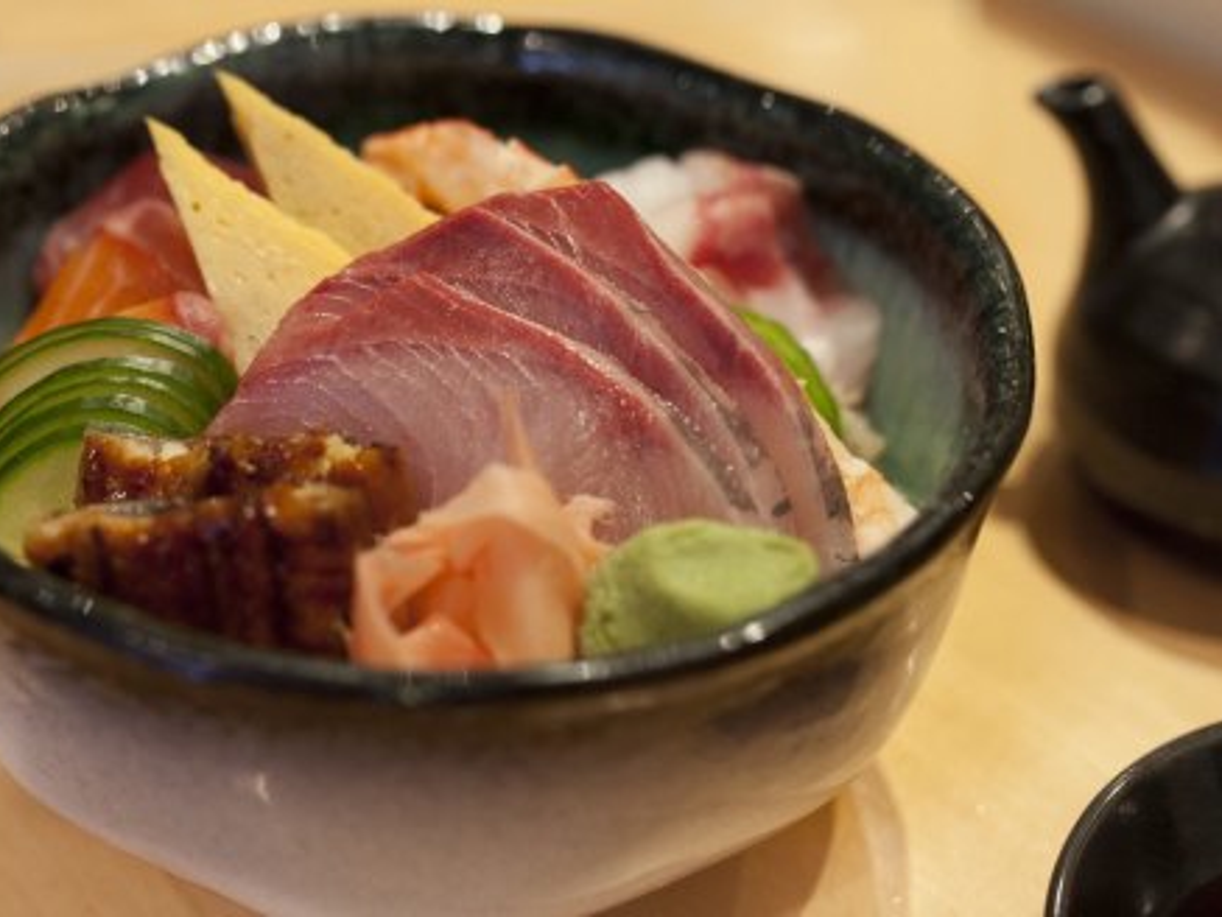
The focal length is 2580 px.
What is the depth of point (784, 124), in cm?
41.0
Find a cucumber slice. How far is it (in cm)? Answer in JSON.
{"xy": [96, 348], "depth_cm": 37.1}
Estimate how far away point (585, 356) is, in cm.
33.7
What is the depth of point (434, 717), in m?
0.291
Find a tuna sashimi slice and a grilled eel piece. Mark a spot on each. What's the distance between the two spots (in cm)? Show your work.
Tuna sashimi slice: pixel (457, 403), depth ≈ 33.7 cm
Grilled eel piece: pixel (227, 532), depth ≈ 31.0 cm
Gap across the image ≈ 3.2 cm
Depth gap = 33.7 − 31.0 = 2.7 cm
Total distance = √(gap across the image² + depth gap²) = √(3.2² + 2.7²) = 4.2 cm
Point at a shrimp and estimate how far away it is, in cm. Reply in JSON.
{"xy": [459, 163], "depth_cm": 40.7}
